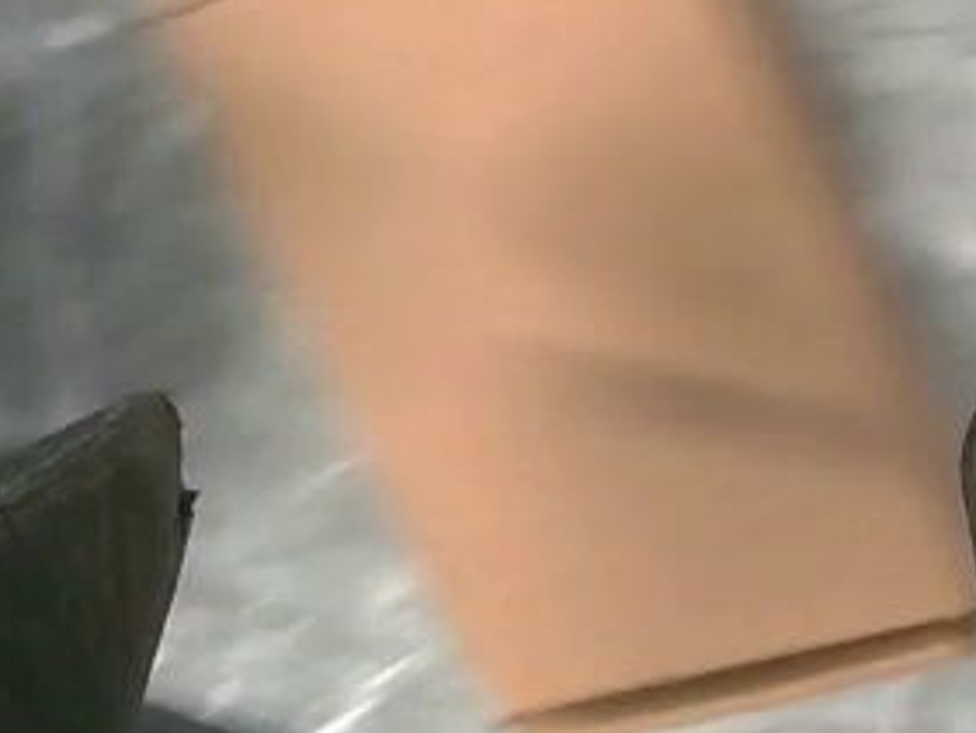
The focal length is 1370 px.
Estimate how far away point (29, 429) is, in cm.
26.7
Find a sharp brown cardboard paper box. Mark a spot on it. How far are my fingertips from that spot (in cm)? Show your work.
Where the fingertips would meet: pixel (569, 429), depth ≈ 14.9 cm
Sharp brown cardboard paper box: pixel (536, 182), depth ≈ 19.2 cm
Forward = object depth − fingertip depth = 19.2 − 14.9 = 4.3 cm
Right of the fingertips ≈ -0.6 cm
Down from the fingertips ≈ -2.9 cm
Distance = √(forward² + right² + down²) = √(4.3² + (-0.6)² + (-2.9)²) = 5.2 cm
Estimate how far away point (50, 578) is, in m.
0.115
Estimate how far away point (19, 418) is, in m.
0.267
